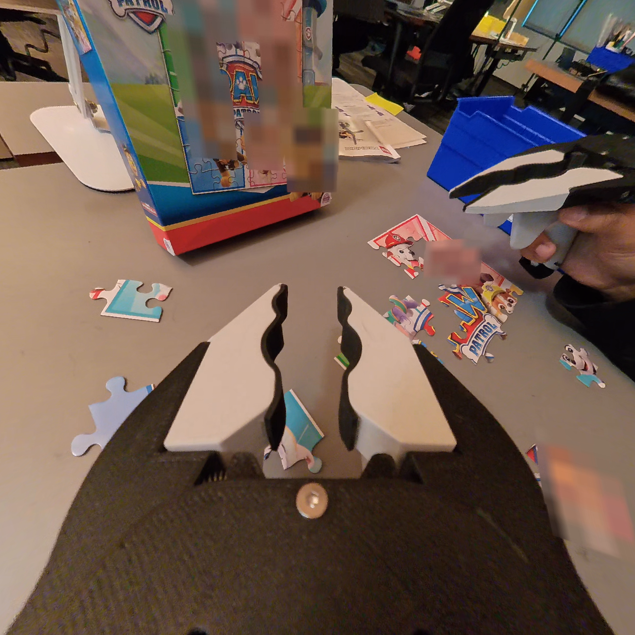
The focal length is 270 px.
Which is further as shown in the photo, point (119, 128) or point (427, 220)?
point (427, 220)

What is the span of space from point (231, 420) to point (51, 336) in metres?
0.182

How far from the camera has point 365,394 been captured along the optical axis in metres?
0.076

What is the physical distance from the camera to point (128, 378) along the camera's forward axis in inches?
6.67

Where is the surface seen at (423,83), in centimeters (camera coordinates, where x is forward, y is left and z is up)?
(192.5, -75.8, 167.1)

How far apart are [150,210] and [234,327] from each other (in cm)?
16.2

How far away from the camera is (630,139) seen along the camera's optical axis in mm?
223

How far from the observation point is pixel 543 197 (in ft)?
0.636

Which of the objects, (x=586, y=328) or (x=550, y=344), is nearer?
(x=550, y=344)

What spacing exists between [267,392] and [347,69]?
4.075 meters

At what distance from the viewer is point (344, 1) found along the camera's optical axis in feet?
0.904

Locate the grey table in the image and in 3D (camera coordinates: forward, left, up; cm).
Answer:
(239, 275), at (23.8, 6.9, 3.7)

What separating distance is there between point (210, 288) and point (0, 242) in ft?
0.502

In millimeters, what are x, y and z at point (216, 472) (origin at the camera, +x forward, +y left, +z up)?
(61, 23, -36)

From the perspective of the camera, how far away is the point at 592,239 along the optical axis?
0.803 feet

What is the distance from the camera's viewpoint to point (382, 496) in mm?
51

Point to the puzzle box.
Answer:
[219, 137]

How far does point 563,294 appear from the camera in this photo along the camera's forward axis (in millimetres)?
296

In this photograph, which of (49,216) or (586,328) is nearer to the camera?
(49,216)
